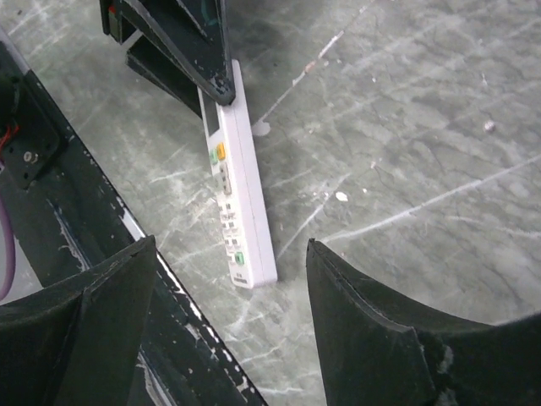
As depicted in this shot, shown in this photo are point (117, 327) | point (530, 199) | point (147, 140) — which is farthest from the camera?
point (147, 140)

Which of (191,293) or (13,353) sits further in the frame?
(191,293)

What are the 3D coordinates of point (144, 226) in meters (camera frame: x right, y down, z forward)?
(-0.107, 0.020, 0.303)

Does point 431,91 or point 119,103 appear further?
point 119,103

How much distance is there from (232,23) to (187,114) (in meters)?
0.08

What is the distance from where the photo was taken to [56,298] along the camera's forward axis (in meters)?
0.08

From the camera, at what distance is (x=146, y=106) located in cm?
31.9

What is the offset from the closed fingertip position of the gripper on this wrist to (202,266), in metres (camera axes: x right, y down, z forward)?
(-0.036, 0.030, 0.130)

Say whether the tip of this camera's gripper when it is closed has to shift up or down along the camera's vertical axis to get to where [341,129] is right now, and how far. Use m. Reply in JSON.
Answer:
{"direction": "up", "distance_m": 0.068}

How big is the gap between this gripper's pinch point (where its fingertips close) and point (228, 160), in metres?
0.09

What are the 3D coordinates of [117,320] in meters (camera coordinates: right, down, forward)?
(-0.044, 0.034, 0.101)

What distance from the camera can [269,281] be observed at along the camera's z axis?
0.780 ft

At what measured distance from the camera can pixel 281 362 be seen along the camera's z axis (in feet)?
0.82

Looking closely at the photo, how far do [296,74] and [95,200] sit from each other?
0.681 feet

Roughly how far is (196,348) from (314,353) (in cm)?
8.9

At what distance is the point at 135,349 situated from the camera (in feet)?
0.40

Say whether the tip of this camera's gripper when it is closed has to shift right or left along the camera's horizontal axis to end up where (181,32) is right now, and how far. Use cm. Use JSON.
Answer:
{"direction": "left", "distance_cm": 3.6}

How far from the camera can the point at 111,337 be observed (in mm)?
97

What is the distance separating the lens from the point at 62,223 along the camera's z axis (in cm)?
33.1

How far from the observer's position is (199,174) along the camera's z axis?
0.953ft

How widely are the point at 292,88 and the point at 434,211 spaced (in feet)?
0.42

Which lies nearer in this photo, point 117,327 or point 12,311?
point 12,311

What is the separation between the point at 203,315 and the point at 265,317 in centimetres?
5.0

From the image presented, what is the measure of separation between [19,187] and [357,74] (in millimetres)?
337

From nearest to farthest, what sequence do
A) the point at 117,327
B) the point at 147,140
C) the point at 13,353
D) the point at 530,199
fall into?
the point at 13,353
the point at 117,327
the point at 530,199
the point at 147,140

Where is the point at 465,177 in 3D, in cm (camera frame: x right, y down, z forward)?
(11.5, -1.5, 22.6)

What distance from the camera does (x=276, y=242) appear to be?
0.26 meters
